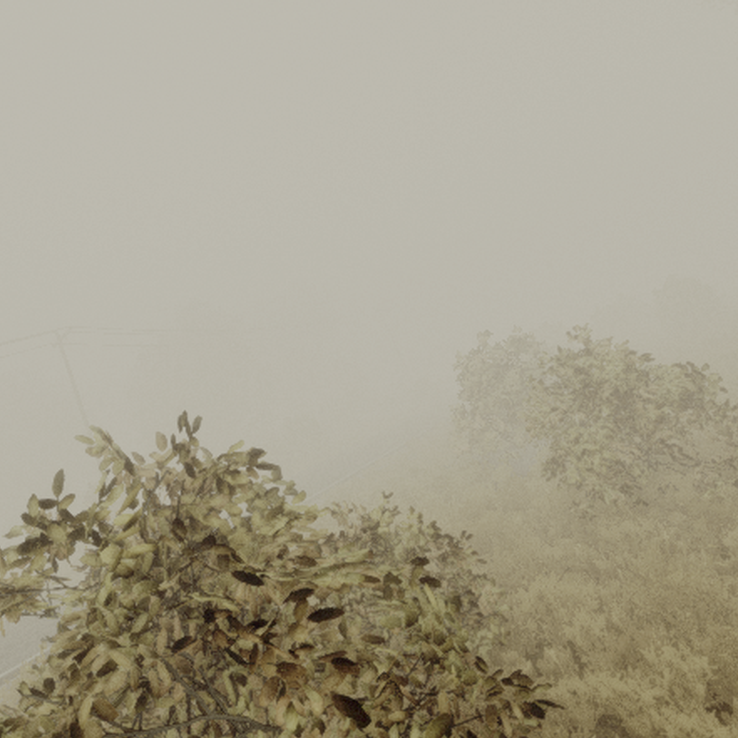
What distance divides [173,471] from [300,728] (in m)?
1.92

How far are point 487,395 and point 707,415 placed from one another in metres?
7.42

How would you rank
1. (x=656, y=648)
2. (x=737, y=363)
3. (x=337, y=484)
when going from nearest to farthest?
(x=656, y=648) < (x=737, y=363) < (x=337, y=484)

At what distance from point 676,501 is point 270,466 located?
697 cm

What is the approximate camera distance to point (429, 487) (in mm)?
15948

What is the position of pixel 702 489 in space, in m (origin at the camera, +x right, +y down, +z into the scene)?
(5.29, 1.93, 9.26)

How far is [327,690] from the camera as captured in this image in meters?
2.55

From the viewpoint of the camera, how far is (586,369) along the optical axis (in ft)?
30.9

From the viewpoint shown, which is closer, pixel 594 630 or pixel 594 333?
pixel 594 630

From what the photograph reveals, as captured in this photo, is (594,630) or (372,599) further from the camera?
(372,599)

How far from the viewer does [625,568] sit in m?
7.38

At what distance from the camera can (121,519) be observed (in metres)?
2.77

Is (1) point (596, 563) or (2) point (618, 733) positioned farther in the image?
(1) point (596, 563)

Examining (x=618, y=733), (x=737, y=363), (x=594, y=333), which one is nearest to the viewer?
(x=618, y=733)

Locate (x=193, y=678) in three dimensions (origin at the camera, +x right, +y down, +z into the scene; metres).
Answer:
(-1.11, 1.92, 3.27)

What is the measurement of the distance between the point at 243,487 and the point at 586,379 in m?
7.40

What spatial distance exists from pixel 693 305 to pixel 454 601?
112ft

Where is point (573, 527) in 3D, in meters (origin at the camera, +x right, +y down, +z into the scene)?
(3.16, 2.51, 8.90)

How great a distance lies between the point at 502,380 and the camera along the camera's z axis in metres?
15.5

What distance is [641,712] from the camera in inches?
195

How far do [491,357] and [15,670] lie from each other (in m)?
14.0
